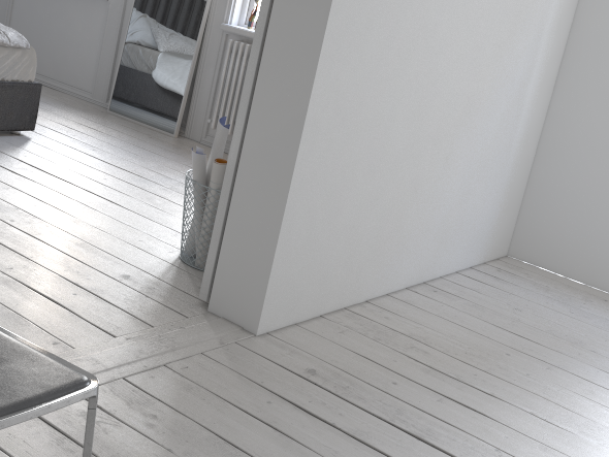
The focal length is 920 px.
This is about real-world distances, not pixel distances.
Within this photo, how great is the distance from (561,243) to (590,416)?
72.0 inches

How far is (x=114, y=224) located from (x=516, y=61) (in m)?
2.00

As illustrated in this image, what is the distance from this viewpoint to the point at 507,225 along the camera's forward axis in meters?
4.91

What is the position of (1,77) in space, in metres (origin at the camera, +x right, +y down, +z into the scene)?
(-1.67, -0.83, 4.90)

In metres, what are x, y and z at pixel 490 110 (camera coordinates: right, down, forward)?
(0.85, -0.54, 4.23)

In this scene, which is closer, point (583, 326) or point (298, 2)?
point (298, 2)

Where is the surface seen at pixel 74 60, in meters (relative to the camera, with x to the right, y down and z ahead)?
(-1.74, -1.27, 6.78)

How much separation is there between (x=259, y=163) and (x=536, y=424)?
1224mm

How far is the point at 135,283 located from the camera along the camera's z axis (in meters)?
3.38

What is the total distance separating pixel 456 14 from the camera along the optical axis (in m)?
3.62

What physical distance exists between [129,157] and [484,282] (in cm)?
215

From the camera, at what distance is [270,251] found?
310cm

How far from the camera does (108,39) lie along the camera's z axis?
653cm

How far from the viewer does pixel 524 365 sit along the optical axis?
3504 millimetres

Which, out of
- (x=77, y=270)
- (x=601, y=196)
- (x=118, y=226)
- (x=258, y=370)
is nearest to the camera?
(x=258, y=370)

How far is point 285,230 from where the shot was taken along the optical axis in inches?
122

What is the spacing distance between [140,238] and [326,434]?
1568 mm

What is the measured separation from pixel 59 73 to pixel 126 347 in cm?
455

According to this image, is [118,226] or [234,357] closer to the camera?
[234,357]

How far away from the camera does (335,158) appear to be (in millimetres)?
3218

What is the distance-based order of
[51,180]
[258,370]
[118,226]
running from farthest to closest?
[51,180], [118,226], [258,370]

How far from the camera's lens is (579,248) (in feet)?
15.9

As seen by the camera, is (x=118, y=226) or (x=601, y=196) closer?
(x=118, y=226)
